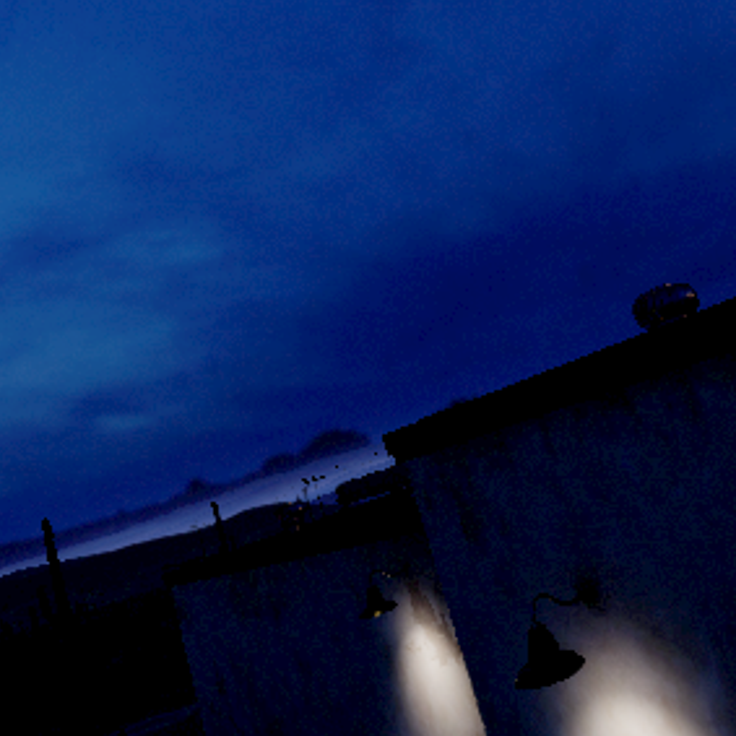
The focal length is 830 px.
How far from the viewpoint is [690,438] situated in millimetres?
4652

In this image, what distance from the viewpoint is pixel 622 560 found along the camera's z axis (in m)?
5.27

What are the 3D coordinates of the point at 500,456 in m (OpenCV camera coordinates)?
(0.99, 0.63, 6.06)

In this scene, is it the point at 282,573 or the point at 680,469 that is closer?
the point at 680,469

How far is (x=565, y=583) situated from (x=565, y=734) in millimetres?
1129

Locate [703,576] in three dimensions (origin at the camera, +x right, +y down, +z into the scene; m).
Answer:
(1.96, 1.21, 4.77)

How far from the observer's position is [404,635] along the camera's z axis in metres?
10.6

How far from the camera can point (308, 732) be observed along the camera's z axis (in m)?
13.2

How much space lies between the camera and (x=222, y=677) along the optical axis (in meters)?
15.6

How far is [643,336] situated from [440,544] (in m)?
2.86

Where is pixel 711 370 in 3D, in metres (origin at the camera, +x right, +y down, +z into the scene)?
(1.92, 0.02, 4.45)

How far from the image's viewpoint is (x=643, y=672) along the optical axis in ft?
17.4

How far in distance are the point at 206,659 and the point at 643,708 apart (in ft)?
39.2

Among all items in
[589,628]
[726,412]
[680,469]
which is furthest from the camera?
[589,628]

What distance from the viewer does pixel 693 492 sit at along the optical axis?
4.71 m

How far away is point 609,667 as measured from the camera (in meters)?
5.54

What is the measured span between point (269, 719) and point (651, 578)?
34.5ft

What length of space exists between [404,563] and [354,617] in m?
1.61

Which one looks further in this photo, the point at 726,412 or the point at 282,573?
the point at 282,573

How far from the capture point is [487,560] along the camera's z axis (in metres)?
6.40

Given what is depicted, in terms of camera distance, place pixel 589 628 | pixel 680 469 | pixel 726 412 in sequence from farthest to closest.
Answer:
pixel 589 628, pixel 680 469, pixel 726 412

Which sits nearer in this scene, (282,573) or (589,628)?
(589,628)

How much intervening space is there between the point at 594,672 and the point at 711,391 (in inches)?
89.2
